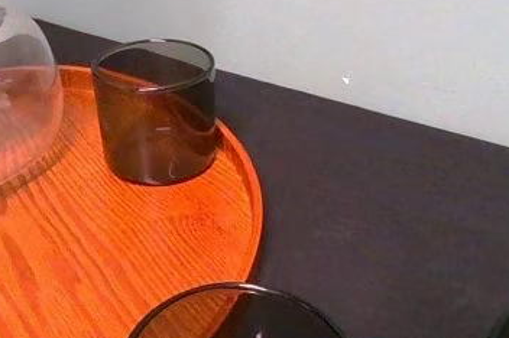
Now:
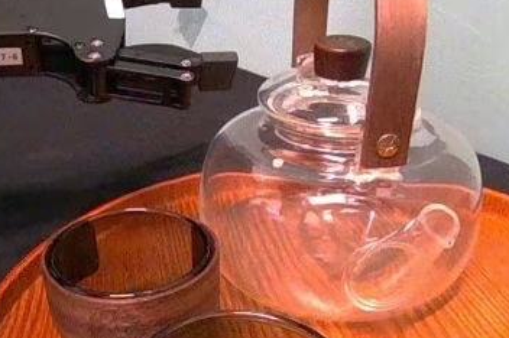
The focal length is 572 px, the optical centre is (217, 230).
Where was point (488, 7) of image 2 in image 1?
out of view
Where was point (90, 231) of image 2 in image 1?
out of view
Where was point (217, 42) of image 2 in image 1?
out of view
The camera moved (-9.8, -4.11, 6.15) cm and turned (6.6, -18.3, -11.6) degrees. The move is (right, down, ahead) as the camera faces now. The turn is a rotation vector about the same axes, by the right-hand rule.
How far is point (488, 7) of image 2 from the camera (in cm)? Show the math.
Match in image 1: out of view, so can't triangulate
Estimated depth ~ 42.0 cm
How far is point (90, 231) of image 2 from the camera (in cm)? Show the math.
Match in image 1: out of view, so can't triangulate
Estimated depth ~ 25.9 cm
